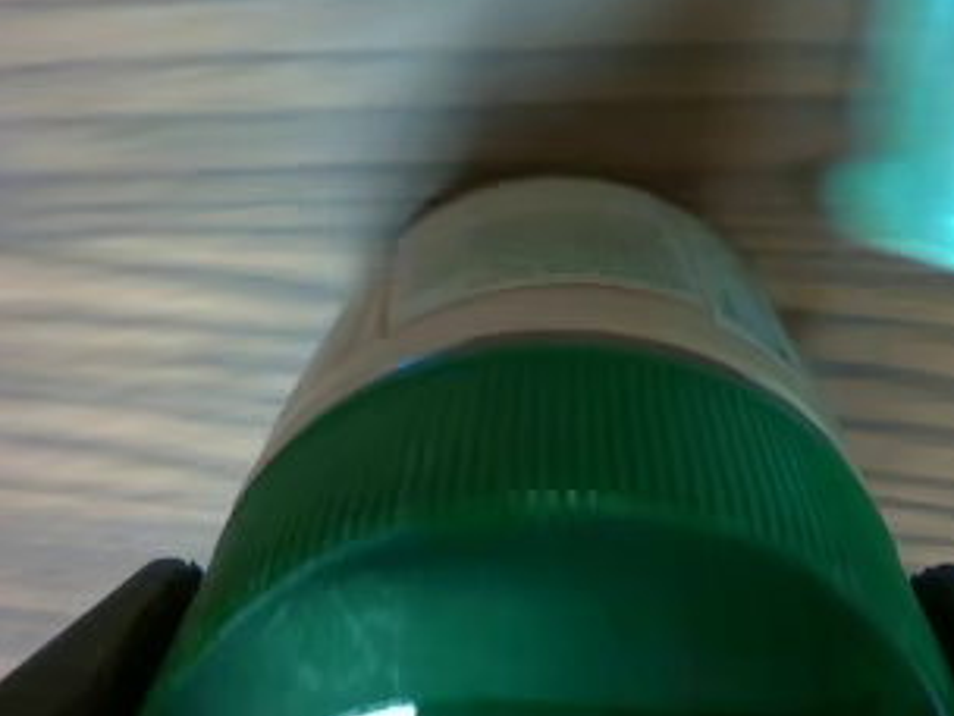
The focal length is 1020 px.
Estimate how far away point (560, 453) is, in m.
0.074
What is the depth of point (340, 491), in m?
0.074
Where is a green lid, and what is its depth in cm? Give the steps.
Position in the image: (553, 610)
Edge pixels: (204, 580), (900, 576)
Apparent span = √((900 - 204)² + (580 - 576)²) = 696 px
Real span ≈ 5.2 cm
Depth = focal length · real span / apparent span = 1020 · 5.2 / 696 = 7.6 cm
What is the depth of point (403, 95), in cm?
14.2
